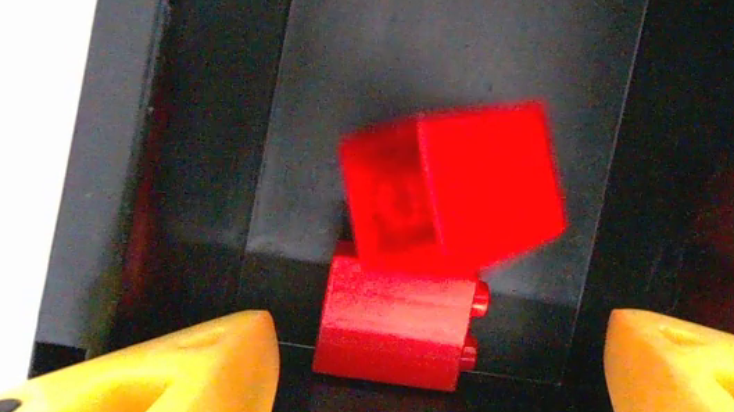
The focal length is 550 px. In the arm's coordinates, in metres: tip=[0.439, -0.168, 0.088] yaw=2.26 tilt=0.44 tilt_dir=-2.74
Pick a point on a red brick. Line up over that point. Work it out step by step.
Red brick: pixel (450, 182)
Going straight down, the gripper lands at: (415, 265)
Gap right in the image ~ 0.006 m
Gap up in the image ~ 0.023 m
Image right, in the arm's axes = (cos(yaw), sin(yaw)) = (cos(2.26), sin(2.26)) = (-0.636, 0.772)
Image up, in the arm's axes = (-sin(yaw), cos(yaw)) = (-0.772, -0.636)
Move = gap right * image right + gap up * image up = 0.006 * (-0.636, 0.772) + 0.023 * (-0.772, -0.636) = (-0.022, -0.010) m
Target = tip + move = (0.439, -0.168) + (-0.022, -0.010) = (0.417, -0.178) m
Length of the move = sqrt((-0.022)**2 + (-0.010)**2) = 0.024 m
Lined up before moving (within 0.02 m)? 0.024 >= 0.02, so no
